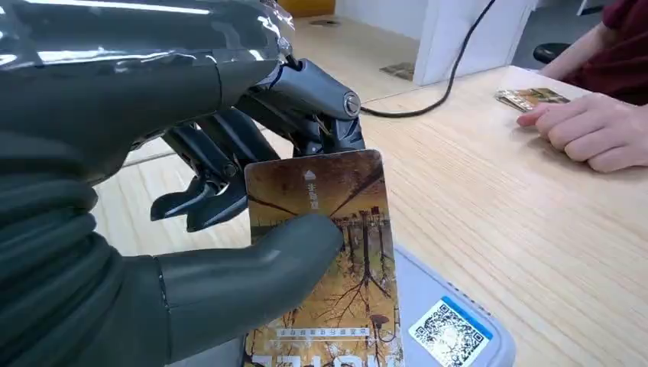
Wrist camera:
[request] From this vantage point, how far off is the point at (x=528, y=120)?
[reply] Roughly 30.1 cm from the viewpoint.
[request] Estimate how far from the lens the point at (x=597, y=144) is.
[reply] The camera is 24.8 cm from the point at (x=597, y=144).
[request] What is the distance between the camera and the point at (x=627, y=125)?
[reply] Roughly 24.5 cm from the viewpoint.
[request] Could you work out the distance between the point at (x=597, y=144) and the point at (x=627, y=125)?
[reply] It comes to 2.4 cm.
